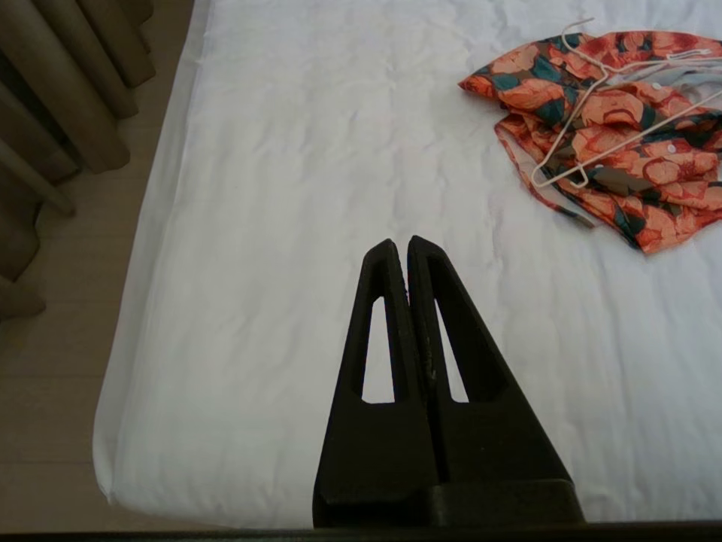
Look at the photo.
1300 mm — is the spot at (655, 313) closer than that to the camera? Yes.
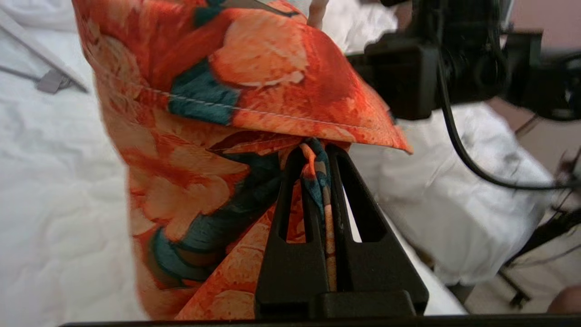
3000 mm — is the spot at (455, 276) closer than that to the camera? Yes.
